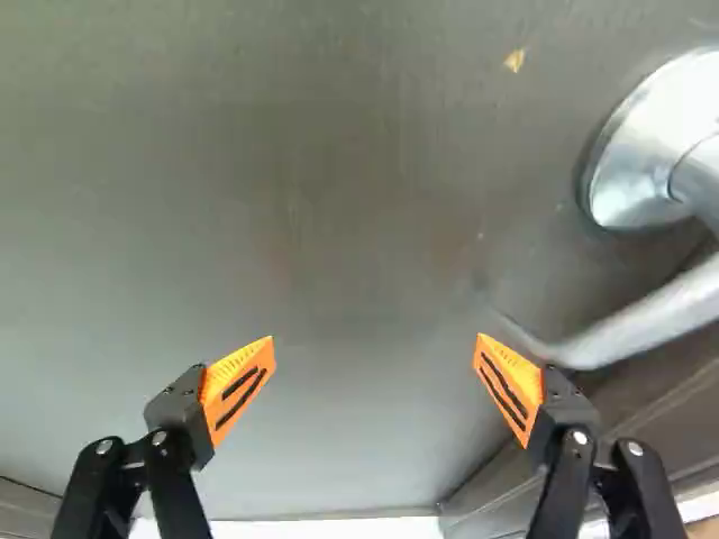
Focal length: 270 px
Compare pixel (524, 370) with pixel (578, 502): which one is closer to the camera? Format: JSON
Answer: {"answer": "pixel (578, 502)"}
Camera distance of pixel (616, 502), in inches? Format: JSON
Answer: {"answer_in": 3.9}
For this image, is the camera closer to pixel (565, 508) or not, when compared with pixel (534, 450)? Format: JSON
Answer: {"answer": true}
What's the distance between pixel (565, 508) and pixel (578, 502), in inches? Format: JSON
Answer: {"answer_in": 0.2}
Distance from camera to pixel (582, 500): does it exceed 1.3 in? Format: JSON
Answer: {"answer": true}
Pixel (582, 500) and pixel (524, 370): distance, in inches? Format: JSON
Answer: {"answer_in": 2.4}
Depth of pixel (90, 460) from the viewer, in inches? Format: JSON
Answer: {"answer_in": 3.7}
